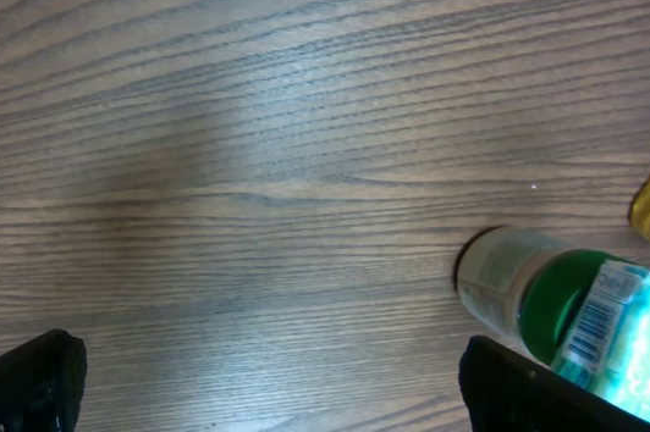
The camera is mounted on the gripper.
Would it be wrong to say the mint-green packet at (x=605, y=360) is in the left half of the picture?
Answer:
yes
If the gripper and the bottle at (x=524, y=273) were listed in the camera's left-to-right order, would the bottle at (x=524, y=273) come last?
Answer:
yes
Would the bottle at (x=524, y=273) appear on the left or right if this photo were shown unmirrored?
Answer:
right
